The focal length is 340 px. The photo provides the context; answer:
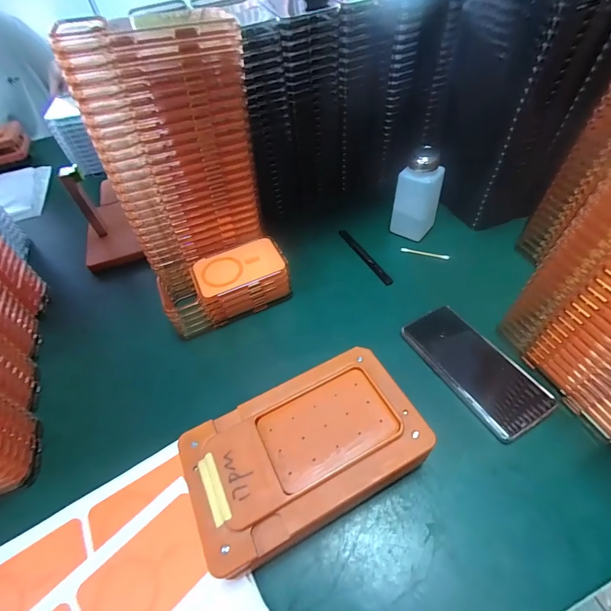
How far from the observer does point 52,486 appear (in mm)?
370

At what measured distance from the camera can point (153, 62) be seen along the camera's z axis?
1.070 feet

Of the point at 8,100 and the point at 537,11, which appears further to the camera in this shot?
the point at 8,100

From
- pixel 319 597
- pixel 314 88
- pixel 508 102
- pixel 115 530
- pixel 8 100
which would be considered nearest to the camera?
pixel 319 597

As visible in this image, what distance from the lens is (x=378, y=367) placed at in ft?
1.094

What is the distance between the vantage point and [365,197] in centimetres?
64.9

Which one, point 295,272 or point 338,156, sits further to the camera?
point 338,156

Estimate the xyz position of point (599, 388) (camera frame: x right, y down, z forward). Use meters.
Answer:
(0.272, 0.077, 0.317)

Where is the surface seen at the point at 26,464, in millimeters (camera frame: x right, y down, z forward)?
(-286, 163, 350)

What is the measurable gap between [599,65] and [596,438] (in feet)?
1.319

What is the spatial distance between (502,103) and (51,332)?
0.698m

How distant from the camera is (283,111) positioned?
0.487 meters

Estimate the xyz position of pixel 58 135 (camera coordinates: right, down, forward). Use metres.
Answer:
(-0.536, -0.369, 0.743)

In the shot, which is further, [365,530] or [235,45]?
[235,45]

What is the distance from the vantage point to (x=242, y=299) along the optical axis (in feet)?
1.467

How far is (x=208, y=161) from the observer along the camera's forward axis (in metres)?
0.399

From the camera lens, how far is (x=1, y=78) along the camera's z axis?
36.71 inches

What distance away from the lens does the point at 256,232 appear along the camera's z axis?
1.618 feet

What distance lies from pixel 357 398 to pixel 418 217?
331 mm

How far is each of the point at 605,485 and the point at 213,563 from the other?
0.353m

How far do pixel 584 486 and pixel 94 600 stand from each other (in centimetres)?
44.5

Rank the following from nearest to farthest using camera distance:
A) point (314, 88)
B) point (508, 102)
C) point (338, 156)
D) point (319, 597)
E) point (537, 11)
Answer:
point (319, 597) → point (537, 11) → point (508, 102) → point (314, 88) → point (338, 156)

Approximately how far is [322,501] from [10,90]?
134.6 cm
